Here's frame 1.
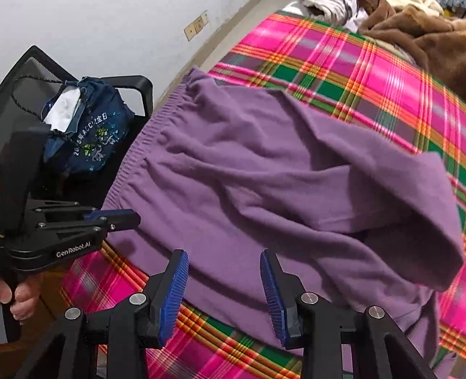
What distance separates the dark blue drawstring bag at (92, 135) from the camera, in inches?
24.5 inches
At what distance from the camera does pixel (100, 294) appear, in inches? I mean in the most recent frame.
11.2 inches
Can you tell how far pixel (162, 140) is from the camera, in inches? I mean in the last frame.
13.0 inches
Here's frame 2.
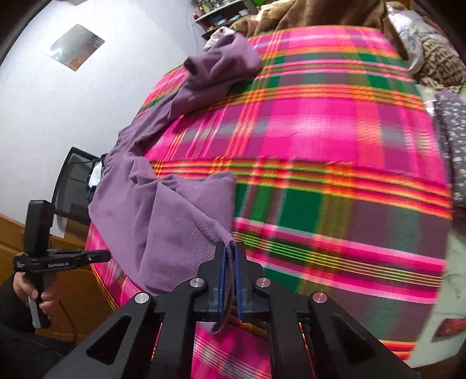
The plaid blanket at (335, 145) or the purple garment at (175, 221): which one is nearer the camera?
the plaid blanket
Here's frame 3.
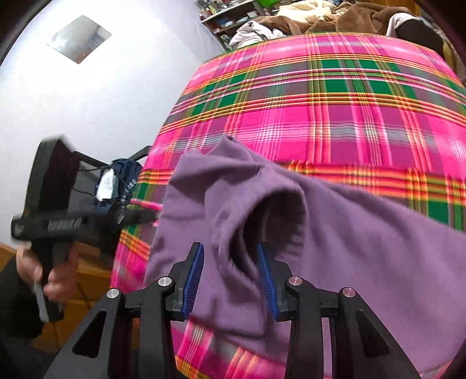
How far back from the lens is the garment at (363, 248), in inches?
4.7 inches
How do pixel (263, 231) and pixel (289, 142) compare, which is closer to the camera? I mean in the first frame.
pixel (263, 231)
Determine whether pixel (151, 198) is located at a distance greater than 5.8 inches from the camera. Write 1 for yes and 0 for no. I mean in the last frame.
1
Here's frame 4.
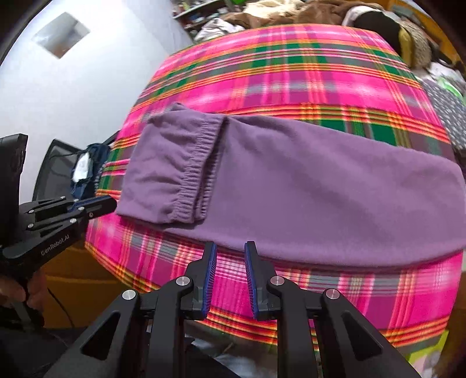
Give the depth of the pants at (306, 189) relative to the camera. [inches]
7.1 inches
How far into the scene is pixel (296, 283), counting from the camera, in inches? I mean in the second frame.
5.4 inches
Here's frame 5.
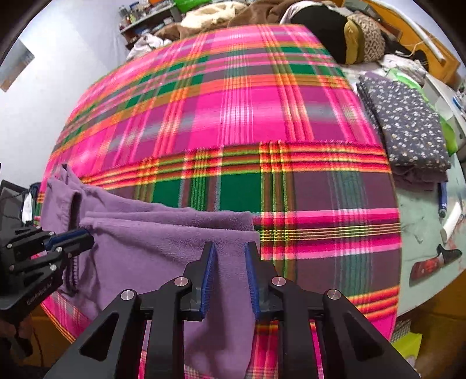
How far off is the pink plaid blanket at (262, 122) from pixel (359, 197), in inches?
5.0 inches
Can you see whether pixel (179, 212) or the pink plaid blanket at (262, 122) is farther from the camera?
the pink plaid blanket at (262, 122)
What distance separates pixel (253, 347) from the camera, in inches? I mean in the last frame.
4.6 inches
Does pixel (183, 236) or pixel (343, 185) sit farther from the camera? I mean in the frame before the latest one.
pixel (183, 236)
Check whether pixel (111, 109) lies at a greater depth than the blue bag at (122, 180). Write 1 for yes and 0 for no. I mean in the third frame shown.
1
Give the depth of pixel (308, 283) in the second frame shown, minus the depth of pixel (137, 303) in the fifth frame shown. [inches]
2.8 inches
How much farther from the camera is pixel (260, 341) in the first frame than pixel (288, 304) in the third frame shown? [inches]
6.5 inches
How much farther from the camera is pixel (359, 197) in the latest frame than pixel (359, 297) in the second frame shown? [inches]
1.3 inches
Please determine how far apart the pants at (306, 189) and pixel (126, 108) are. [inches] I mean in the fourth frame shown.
56.1 inches
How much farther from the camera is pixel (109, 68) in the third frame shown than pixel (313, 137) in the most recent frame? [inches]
23.4 inches
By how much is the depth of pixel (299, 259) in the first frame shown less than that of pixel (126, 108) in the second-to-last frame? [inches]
32.6 inches
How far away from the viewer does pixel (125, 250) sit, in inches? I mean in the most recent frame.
5.6 inches
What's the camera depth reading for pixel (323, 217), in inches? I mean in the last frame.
5.5 inches
